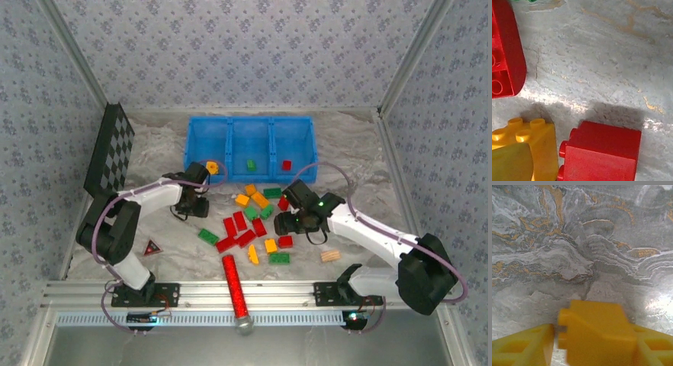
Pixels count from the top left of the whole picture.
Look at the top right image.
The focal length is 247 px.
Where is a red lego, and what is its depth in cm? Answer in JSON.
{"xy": [600, 168], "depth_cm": 13.0}
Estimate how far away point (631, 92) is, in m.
0.15
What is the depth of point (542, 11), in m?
0.15
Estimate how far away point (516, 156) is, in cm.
8.1
